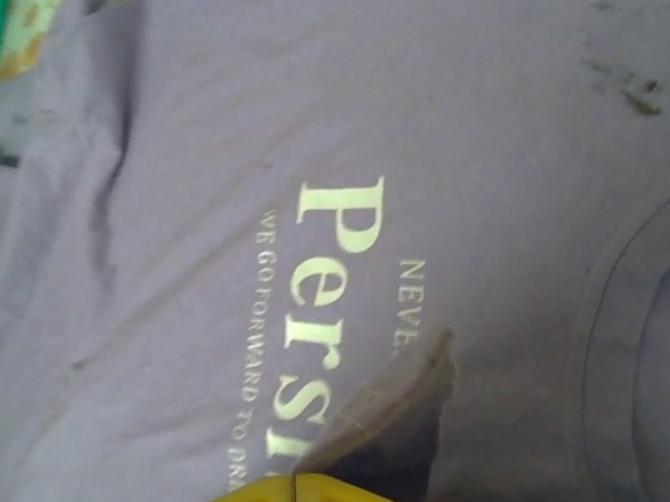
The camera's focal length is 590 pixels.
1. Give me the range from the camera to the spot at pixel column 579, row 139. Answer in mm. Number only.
249
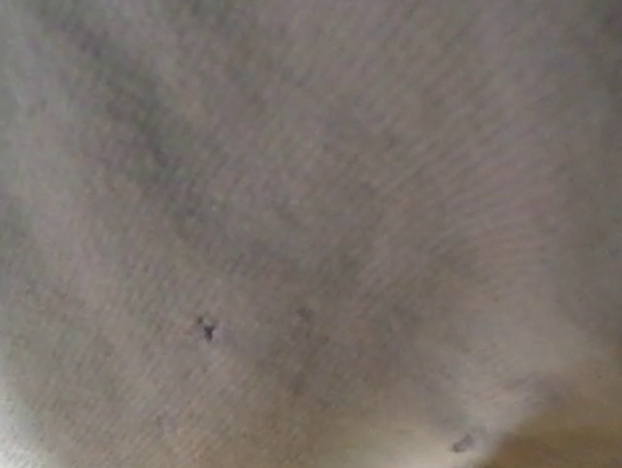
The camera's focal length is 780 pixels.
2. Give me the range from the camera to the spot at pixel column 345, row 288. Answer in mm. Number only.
62
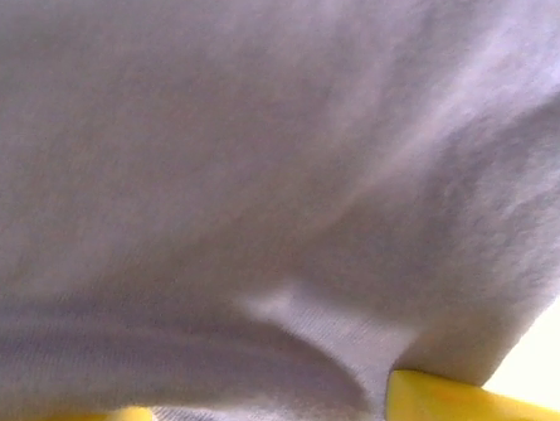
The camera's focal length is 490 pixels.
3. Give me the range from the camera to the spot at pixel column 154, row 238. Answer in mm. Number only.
75
